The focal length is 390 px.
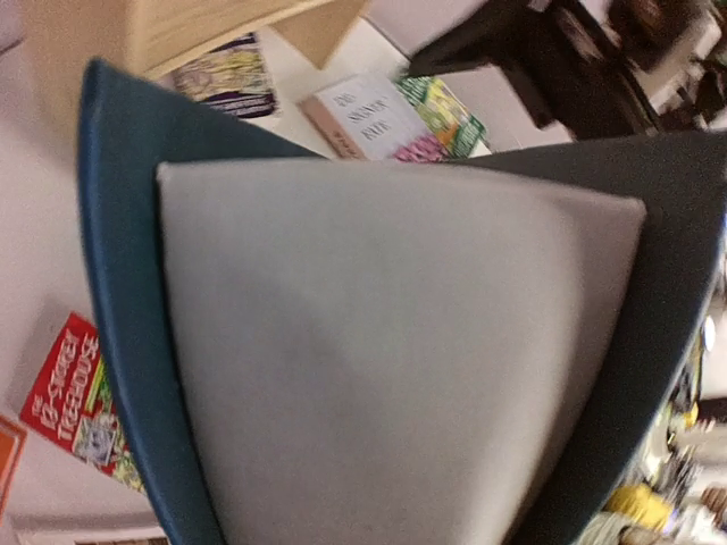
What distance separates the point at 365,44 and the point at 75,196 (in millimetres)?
574

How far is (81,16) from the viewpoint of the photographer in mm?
208

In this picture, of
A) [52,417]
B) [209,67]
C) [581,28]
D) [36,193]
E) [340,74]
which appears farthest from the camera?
[340,74]

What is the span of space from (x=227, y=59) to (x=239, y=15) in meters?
0.237

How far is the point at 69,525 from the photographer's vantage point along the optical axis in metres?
0.233

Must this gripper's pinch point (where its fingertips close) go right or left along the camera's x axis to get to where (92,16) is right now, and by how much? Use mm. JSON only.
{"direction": "left", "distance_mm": 193}

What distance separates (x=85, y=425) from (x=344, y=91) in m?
0.543

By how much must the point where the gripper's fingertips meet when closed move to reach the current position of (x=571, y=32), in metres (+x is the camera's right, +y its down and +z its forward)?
(0.113, -0.173, 0.059)

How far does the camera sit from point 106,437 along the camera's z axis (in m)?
0.300

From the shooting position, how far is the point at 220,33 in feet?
0.830

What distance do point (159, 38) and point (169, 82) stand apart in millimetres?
255

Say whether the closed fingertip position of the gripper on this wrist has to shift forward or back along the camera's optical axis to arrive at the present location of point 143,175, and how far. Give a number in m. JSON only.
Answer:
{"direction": "back", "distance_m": 0.046}

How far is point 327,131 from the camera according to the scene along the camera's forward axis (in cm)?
54.2

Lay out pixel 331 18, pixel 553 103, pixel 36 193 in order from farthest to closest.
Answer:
pixel 331 18 → pixel 36 193 → pixel 553 103

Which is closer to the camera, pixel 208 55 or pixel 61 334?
pixel 61 334

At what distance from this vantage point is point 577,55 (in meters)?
0.155

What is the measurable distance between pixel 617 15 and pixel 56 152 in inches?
20.42

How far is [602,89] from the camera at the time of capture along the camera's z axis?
0.486ft

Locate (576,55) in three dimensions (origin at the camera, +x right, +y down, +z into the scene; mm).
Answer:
(115, -109, 156)

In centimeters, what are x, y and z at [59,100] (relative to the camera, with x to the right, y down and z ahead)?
(-35.7, -20.2, 34.7)

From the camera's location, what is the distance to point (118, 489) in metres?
0.299

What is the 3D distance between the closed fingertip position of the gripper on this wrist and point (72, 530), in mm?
350

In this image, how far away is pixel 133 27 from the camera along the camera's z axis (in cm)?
18.6

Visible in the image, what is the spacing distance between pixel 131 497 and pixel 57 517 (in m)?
0.084

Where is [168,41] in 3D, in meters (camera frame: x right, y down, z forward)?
(-0.134, -0.164, 0.227)

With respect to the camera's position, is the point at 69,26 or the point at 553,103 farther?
the point at 69,26

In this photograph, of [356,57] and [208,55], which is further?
[356,57]
